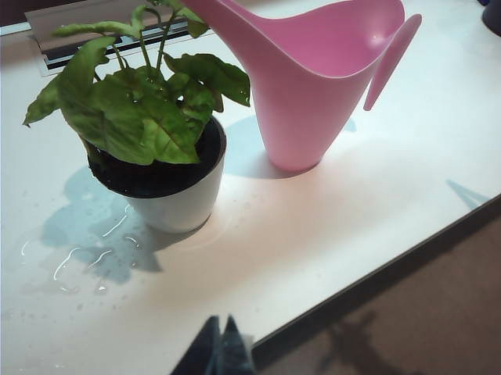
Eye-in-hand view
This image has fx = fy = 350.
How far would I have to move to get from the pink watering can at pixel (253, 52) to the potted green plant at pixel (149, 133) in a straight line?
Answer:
~13.3 cm
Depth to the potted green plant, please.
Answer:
~25.7 cm
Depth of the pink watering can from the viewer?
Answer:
~32.8 cm
